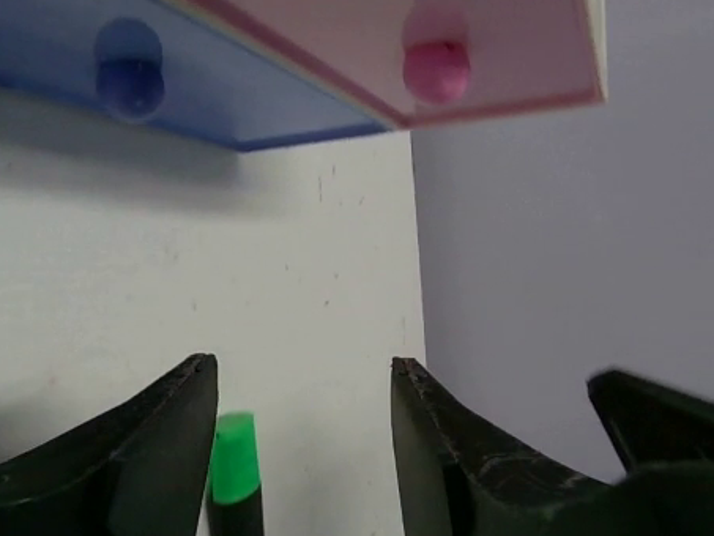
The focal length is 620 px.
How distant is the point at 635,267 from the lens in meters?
0.533

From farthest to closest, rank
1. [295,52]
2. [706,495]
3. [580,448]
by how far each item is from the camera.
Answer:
[580,448]
[295,52]
[706,495]

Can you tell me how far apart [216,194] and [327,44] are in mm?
128

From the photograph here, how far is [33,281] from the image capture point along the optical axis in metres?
0.188

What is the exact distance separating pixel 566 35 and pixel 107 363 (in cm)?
17.8

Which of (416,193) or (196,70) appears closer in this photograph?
(196,70)

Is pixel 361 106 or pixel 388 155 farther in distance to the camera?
pixel 388 155

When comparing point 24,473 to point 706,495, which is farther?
point 24,473

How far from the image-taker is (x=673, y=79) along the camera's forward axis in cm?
51.5

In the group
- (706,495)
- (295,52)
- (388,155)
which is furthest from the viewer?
(388,155)

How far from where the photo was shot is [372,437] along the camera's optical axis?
1.432 ft

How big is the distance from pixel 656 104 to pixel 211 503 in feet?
1.524

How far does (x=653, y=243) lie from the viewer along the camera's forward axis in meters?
0.527

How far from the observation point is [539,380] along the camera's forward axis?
56.9cm

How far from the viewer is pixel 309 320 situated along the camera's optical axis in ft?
1.174

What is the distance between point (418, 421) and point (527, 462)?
0.023 metres

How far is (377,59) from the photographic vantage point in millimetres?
181

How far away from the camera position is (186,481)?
0.113m

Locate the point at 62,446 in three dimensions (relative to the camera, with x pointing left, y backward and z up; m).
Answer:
(0.043, -0.085, -0.026)

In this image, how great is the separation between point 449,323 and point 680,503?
56.5 cm

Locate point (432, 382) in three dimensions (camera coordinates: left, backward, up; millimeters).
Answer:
(-15, -121, -22)

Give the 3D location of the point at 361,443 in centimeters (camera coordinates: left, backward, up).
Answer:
(-0.3, -41.8, -12.0)

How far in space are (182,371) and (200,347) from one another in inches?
5.52
